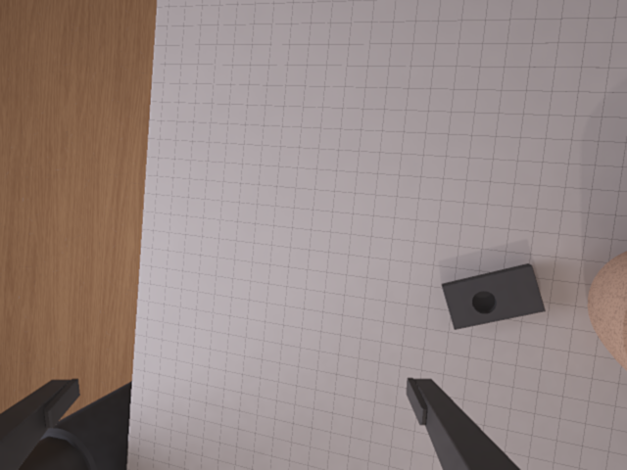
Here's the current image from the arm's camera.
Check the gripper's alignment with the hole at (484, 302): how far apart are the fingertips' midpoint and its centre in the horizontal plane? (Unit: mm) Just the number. 86
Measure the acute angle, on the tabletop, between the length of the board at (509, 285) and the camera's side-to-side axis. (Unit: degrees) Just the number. 16
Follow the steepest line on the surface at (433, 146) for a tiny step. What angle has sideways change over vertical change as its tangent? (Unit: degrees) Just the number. 90
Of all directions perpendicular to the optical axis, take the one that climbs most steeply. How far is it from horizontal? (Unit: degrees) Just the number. 16
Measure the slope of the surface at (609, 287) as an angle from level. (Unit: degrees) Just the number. 87
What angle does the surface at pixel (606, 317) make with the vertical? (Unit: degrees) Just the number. 2
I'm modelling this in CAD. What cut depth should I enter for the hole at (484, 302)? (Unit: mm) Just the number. 8
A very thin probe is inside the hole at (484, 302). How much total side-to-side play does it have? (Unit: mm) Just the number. 16
